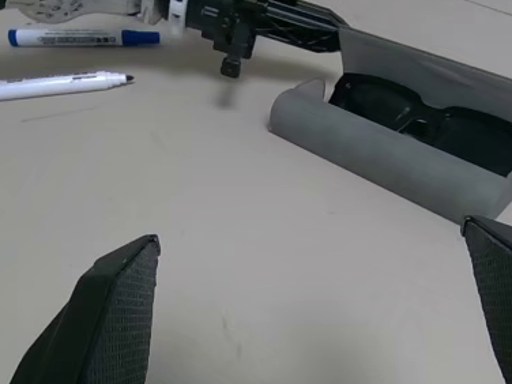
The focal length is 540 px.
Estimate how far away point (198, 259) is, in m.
0.267
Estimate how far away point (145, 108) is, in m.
0.378
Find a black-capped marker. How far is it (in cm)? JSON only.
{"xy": [41, 87], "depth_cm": 37.3}
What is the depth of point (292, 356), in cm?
22.7
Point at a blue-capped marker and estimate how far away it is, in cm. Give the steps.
Position in the image: (68, 37)
Endpoints: (8, 38), (160, 38)
Size in pixels = 160 − 8 = 152 px
Physical size ≈ 12.0 cm
Distance from the camera = focal length × physical size ÷ size in pixels = 540 × 12.0 ÷ 152 = 42.6 cm
